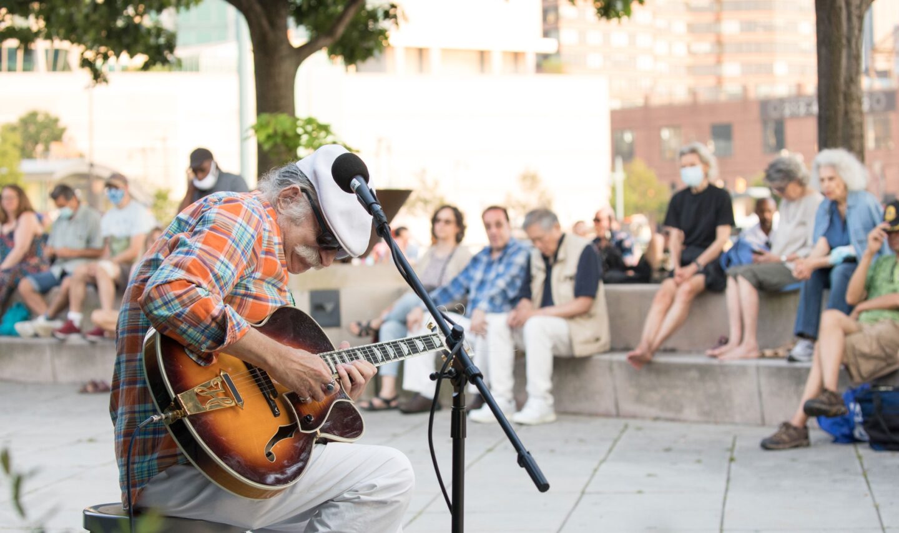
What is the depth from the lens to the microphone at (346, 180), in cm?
321.7
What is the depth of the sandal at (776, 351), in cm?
797.3
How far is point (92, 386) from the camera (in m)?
10.047
